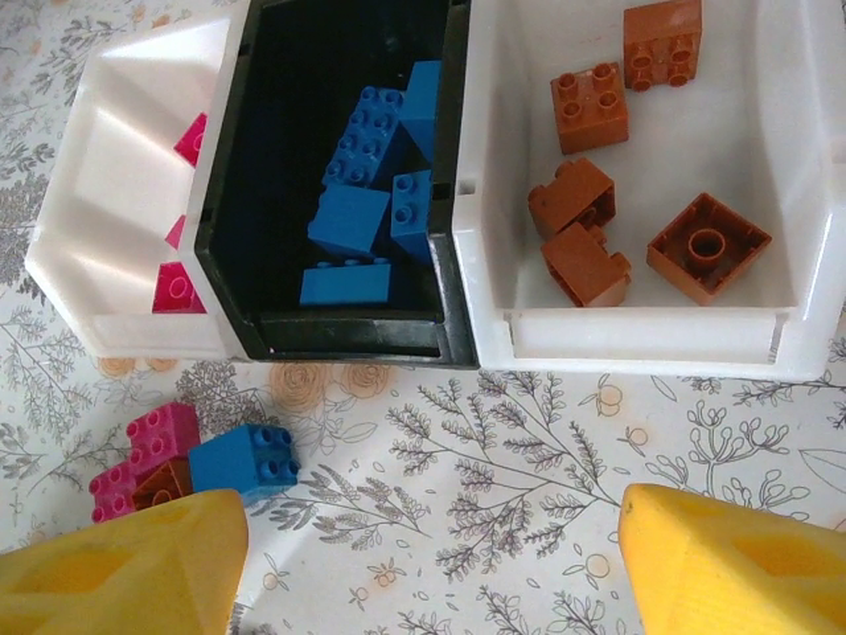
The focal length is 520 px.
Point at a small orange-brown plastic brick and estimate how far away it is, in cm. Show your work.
Pixel: (709, 245)
Edges: (674, 220), (739, 275)
Size in the image = √((739 − 674)² + (275 − 220)²) = 85 px
Actual size ≈ 3.3 cm
Distance from the camera = focal length × actual size ÷ size in the image = 520 × 3.3 ÷ 85 = 20.2 cm
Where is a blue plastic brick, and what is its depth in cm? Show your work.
Pixel: (413, 188)
Edges: (410, 174), (411, 256)
Size in the image = √((411 − 410)² + (256 − 174)²) = 82 px
Actual size ≈ 3.8 cm
Distance from the camera = focal length × actual size ÷ size in the image = 520 × 3.8 ÷ 82 = 24.1 cm
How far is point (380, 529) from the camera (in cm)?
24.5
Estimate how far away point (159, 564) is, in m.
0.066
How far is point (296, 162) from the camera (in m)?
0.278
